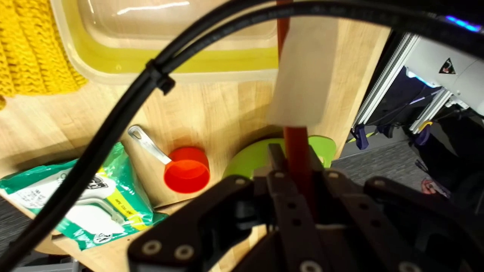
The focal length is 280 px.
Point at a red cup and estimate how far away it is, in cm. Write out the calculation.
Location: (187, 171)
Opposite edges: (165, 170), (209, 170)
Size in the image = 209 - 165 = 44 px
True size ≈ 7.2 cm
Distance = focal length · true size / size in the image = 280 · 7.2 / 44 = 45.8 cm
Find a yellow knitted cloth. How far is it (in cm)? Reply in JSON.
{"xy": [38, 72], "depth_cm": 27.4}
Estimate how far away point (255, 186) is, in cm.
12.6
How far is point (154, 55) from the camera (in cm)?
31.4
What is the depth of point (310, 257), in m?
0.072
